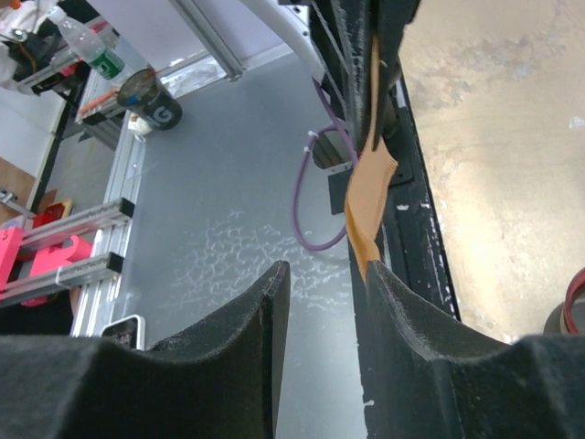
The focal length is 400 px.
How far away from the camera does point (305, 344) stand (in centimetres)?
46.4

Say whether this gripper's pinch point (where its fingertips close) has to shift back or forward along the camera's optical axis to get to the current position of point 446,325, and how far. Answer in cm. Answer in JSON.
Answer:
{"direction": "back", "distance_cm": 6.7}

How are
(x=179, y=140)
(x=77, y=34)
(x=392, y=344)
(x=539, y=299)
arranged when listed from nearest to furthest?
(x=392, y=344) < (x=539, y=299) < (x=179, y=140) < (x=77, y=34)

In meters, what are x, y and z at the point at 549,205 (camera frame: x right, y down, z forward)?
(0.279, -0.016, 0.405)

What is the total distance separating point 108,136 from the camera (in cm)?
116.4

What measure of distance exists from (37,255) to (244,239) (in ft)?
1.604

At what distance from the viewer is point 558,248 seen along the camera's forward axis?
0.382 m

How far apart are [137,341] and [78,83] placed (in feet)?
4.183

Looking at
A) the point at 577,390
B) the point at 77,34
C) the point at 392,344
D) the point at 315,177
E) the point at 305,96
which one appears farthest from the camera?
the point at 77,34

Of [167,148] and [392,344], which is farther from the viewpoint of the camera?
[167,148]

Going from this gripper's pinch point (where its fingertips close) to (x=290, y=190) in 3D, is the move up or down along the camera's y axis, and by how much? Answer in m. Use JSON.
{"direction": "up", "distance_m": 0.059}

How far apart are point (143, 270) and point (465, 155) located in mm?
514

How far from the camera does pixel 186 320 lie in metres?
0.567

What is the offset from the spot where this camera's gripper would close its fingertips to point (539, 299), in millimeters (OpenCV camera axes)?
(233, 62, 221)

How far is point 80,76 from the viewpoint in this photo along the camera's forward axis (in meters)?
1.440

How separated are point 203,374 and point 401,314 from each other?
2.06 inches

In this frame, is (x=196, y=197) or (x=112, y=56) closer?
(x=196, y=197)

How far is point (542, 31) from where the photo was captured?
0.509 metres

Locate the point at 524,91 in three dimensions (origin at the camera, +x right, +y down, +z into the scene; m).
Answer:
(0.297, -0.165, 0.482)

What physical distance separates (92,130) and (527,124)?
1114 mm

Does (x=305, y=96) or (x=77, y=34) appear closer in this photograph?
(x=305, y=96)

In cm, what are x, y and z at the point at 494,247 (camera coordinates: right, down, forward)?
(22.1, 3.1, 41.5)

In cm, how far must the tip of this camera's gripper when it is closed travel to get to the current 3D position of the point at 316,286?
35.0

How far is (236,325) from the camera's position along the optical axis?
0.280 ft

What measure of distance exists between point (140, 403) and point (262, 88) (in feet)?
2.408

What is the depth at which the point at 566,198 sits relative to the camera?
1.310 feet

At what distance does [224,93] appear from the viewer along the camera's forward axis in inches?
30.67
